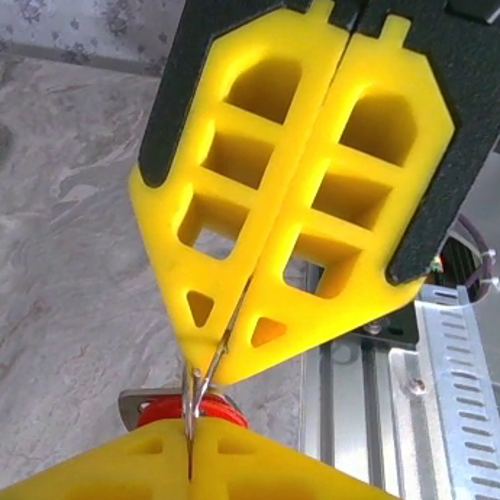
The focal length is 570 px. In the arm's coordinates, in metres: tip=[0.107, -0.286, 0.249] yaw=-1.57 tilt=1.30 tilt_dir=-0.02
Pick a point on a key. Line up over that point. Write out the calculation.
Key: at (212, 410)
Going straight down, the gripper lands: below the image
Offset right in the image ≈ 0.004 m
Offset up in the image ≈ 0.007 m
Image right, in the arm's axes = (cos(yaw), sin(yaw)) = (cos(-1.57), sin(-1.57)) = (0.001, -1.000)
Image up, in the arm's axes = (-sin(yaw), cos(yaw)) = (1.000, 0.001)
Move = offset right × image right + offset up × image up = 0.004 × (0.001, -1.000) + 0.007 × (1.000, 0.001) = (0.007, -0.004) m
Target = tip + move = (0.107, -0.286) + (0.007, -0.004) = (0.114, -0.290) m
Distance to move = √(0.007² + (-0.004)²) = 0.008 m
Lined up to begin with (within 0.02 m)? 0.008 < 0.02, so yes
